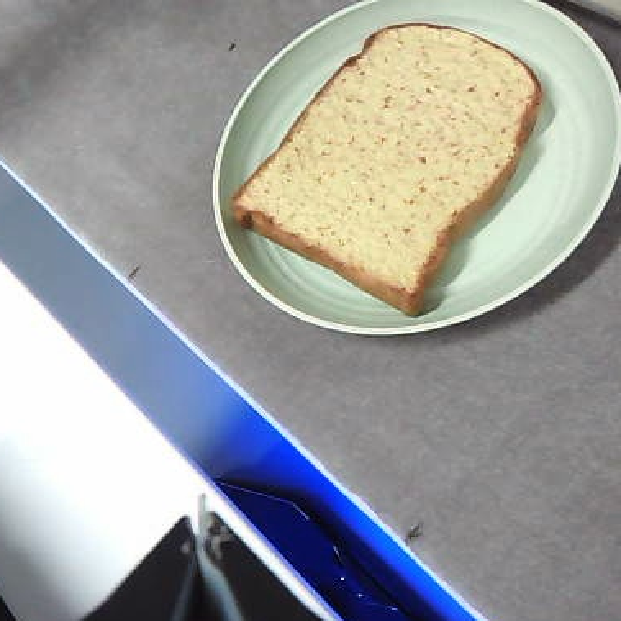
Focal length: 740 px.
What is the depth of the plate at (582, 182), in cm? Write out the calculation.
Real size ≈ 20.4 cm
Edge pixels: (213, 167), (620, 167)
Size in pixels = 620 - 213 = 407 px
Depth = focal length · real size / size in pixels = 740 · 20.4 / 407 = 37.1 cm
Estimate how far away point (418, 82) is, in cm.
38.2
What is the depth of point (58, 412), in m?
0.42
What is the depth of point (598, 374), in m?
0.33
